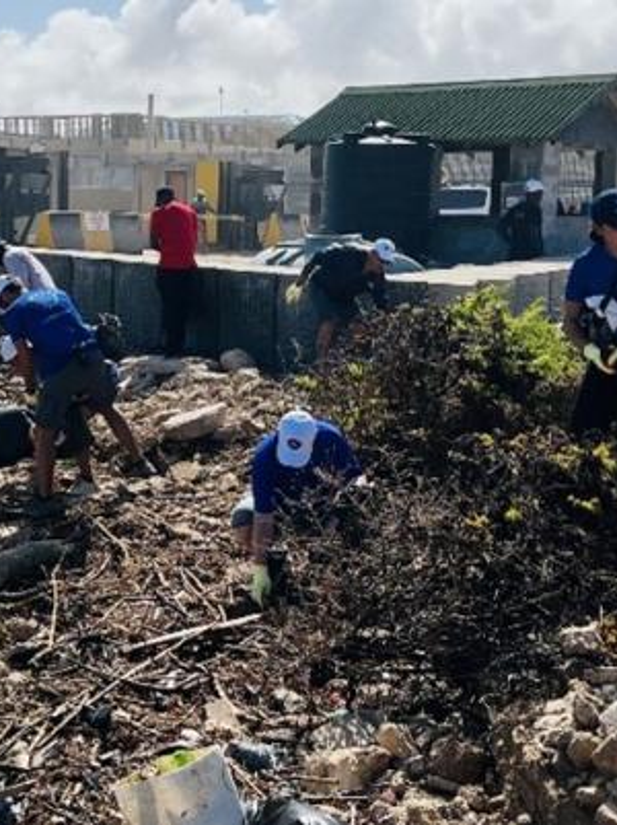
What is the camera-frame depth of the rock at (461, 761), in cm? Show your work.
Opposite edges: (427, 762), (488, 761)
True span parallel to the image plane ≈ 17.6 cm
Apparent span = √((488 − 427)² + (762 − 761)²) = 61 px
Focal length ≈ 1470 px
Depth = focal length × true span ÷ apparent span = 1470 × 17.6 ÷ 61 = 424.1 cm
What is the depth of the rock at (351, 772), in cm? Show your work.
Opposite edges: (303, 774), (389, 766)
True span parallel to the image plane ≈ 24.8 cm
Apparent span = √((389 − 303)² + (774 − 766)²) = 86 px
Depth = focal length × true span ÷ apparent span = 1470 × 24.8 ÷ 86 = 423.9 cm
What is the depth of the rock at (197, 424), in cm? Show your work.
Opposite edges: (159, 433), (227, 415)
True span parallel to the image plane ≈ 42.2 cm
Apparent span = √((227 − 159)² + (433 − 415)²) = 70 px
Depth = focal length × true span ÷ apparent span = 1470 × 42.2 ÷ 70 = 886.2 cm
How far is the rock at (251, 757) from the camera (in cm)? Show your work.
Opposite edges: (226, 751), (277, 761)
True span parallel to the image plane ≈ 15.5 cm
Apparent span = √((277 − 226)² + (761 − 751)²) = 52 px
Depth = focal length × true span ÷ apparent span = 1470 × 15.5 ÷ 52 = 438.2 cm
